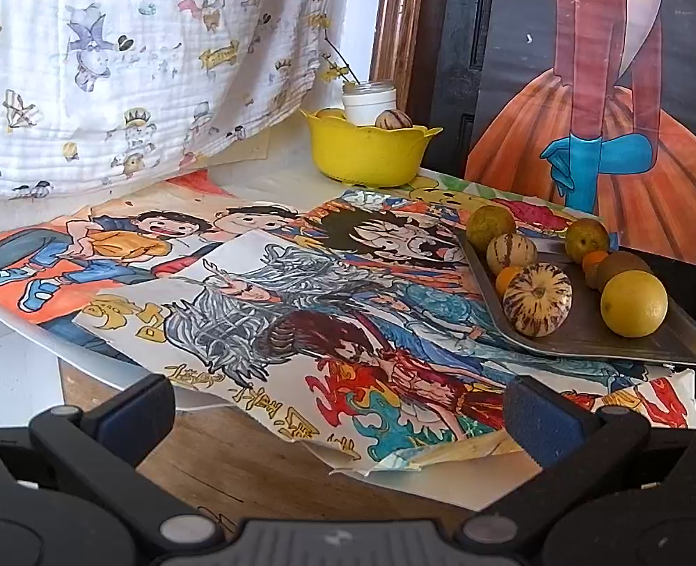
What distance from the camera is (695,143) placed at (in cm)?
92.1

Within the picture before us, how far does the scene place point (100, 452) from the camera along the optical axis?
77mm

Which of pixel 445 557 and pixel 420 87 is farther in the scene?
pixel 420 87

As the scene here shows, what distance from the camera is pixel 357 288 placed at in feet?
1.335

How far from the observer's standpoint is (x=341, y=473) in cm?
22.5

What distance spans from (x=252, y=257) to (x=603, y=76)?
0.915 metres

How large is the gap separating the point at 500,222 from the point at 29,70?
0.463 metres

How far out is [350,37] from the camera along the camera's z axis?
0.878 meters

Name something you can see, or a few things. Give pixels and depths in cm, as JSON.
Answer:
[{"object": "metal tray", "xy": [676, 344], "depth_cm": 37.0}, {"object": "yellow bowl", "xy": [370, 154], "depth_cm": 72.7}, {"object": "yellow lemon", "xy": [634, 303], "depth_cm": 36.0}, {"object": "large striped melon", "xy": [536, 299], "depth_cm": 34.8}, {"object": "girl poster", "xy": [626, 14], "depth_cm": 87.9}, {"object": "striped fruit", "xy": [392, 118], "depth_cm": 70.2}]

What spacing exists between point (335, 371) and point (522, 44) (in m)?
0.975

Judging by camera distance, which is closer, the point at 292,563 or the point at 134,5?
the point at 292,563

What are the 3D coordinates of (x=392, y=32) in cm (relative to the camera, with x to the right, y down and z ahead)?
(8.2, -44.8, 84.8)

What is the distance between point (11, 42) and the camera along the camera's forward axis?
293 millimetres

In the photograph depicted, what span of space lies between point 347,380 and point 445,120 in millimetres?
942

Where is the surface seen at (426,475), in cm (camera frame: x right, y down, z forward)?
(3.6, 8.8, 22.5)

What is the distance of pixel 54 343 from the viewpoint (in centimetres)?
25.7

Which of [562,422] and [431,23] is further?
[431,23]

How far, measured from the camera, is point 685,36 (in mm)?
849
